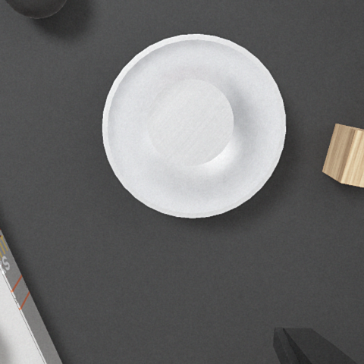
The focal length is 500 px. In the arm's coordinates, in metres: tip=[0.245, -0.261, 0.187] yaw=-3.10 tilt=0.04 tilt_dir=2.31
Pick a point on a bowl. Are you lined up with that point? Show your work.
Bowl: pixel (193, 126)
Spot straight below the gripper: (137, 156)
Gap right in the picture ≈ 0.037 m
Gap up in the picture ≈ 0.018 m
Picture right, in the arm's axes = (cos(yaw), sin(yaw)) = (cos(-3.10), sin(-3.10)) = (-0.999, -0.042)
Picture up, in the arm's axes = (-sin(yaw), cos(yaw)) = (0.042, -0.999)
Move = gap right * picture right + gap up * picture up = 0.037 * (-0.999, -0.042) + 0.018 * (0.042, -0.999) = (-0.036, -0.020) m
Target = tip + move = (0.245, -0.261) + (-0.036, -0.020) = (0.209, -0.281) m
Distance to move = sqrt((-0.036)^2 + (-0.020)^2) = 0.041 m
Lined up (within 0.02 m)? 0.041 >= 0.02, so no
